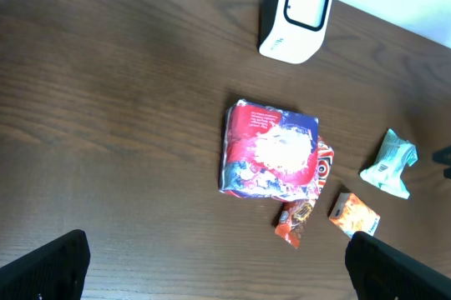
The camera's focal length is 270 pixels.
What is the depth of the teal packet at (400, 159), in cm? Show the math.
Actual span ≈ 9.3 cm
Edge pixels: (381, 189), (411, 143)
Apparent span = √((411 - 381)² + (189 - 143)²) = 55 px
Distance from the camera = focal length × actual span / apparent span = 270 × 9.3 / 55 = 45.7 cm
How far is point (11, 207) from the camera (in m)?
0.287
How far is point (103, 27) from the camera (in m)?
0.352
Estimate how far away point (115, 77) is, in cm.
34.7
